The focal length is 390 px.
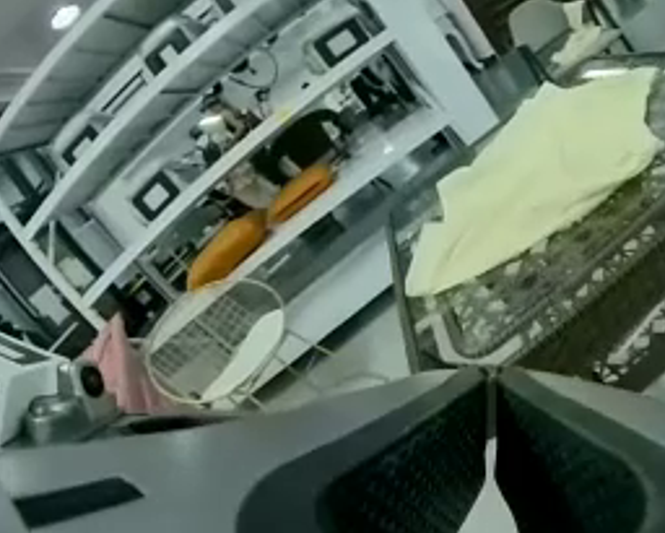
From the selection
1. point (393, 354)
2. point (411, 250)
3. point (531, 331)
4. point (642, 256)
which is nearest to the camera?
point (642, 256)

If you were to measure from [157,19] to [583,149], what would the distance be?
2.258 m

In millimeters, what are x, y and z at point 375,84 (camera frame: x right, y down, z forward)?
(193, -1007, 2076)

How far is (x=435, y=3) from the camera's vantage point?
3433mm

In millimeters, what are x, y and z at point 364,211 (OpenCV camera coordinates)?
(185, -321, 2384)

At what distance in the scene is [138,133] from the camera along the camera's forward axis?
6.633 feet

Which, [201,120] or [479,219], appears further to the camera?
[201,120]

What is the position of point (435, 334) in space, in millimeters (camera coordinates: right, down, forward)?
(114, 81, 454)

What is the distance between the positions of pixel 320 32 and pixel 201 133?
957mm

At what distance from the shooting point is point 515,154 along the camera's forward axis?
1.889 feet

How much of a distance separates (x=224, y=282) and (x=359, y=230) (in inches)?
34.23

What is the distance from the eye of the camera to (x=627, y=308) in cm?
28.9

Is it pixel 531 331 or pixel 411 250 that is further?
pixel 411 250

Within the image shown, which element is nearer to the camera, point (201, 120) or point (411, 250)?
point (411, 250)

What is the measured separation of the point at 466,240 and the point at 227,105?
6.784ft

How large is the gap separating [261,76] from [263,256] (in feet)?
3.423

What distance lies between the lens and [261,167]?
7.846ft

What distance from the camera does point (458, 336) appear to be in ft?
1.373

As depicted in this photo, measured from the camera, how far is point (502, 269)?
0.447 m

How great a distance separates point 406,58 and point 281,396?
74.17 inches

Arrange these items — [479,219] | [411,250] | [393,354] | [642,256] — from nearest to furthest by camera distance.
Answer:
[642,256] → [479,219] → [411,250] → [393,354]

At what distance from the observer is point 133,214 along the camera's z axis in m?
1.997

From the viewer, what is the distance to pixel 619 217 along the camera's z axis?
334 mm
